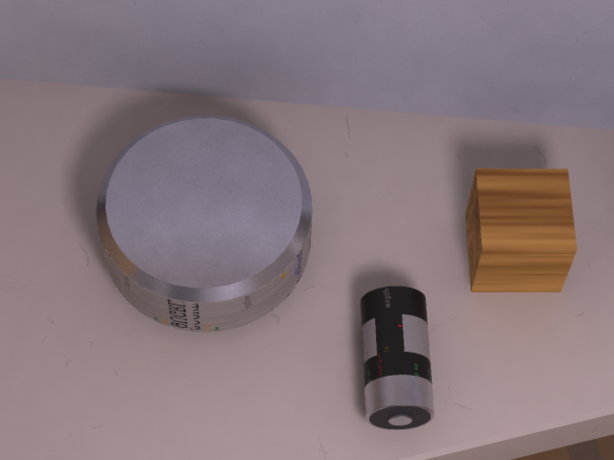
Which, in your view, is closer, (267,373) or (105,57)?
(267,373)

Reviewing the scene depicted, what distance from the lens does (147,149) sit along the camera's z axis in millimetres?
595

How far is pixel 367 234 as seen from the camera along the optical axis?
2.028 feet

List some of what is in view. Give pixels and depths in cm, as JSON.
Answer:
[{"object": "block", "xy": [520, 230], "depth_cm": 57.9}, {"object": "battery", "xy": [396, 358], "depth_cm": 56.3}]

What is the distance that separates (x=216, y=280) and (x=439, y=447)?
4.23 inches

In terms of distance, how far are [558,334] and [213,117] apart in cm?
16.5

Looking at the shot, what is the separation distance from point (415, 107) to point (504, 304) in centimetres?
9.8

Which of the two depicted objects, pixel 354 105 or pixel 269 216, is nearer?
pixel 269 216

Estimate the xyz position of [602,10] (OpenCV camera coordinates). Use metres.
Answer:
(0.114, -0.085, 0.574)

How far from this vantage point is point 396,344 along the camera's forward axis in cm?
56.6

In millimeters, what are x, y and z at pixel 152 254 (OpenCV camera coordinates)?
(-59, 9, 572)

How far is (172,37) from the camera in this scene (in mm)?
614

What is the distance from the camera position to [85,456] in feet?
1.866

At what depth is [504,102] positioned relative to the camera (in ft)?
2.081

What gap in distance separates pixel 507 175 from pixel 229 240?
0.113 meters

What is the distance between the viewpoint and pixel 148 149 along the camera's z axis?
1.951 feet

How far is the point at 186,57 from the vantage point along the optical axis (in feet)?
2.054
